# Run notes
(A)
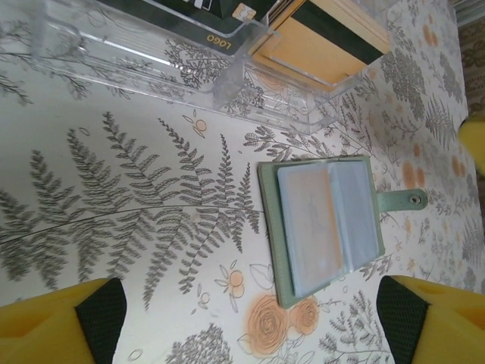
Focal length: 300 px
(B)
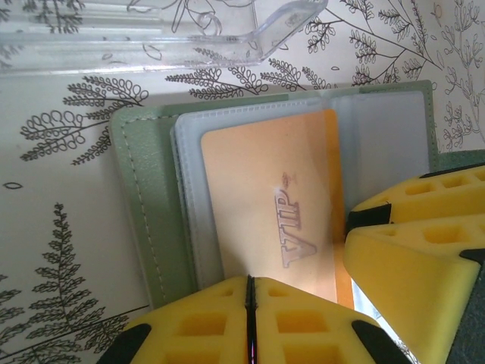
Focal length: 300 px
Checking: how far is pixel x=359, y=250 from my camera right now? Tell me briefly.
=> Depth: 0.097 m.
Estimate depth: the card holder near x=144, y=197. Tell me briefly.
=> I'd say 0.080 m.
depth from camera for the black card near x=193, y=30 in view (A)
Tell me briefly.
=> 0.154 m, roughly.
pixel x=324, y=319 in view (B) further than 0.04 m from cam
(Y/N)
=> Y
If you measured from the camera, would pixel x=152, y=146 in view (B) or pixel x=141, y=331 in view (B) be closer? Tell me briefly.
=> That's pixel x=141, y=331 in view (B).
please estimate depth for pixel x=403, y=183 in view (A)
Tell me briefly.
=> Looks like 0.371 m.
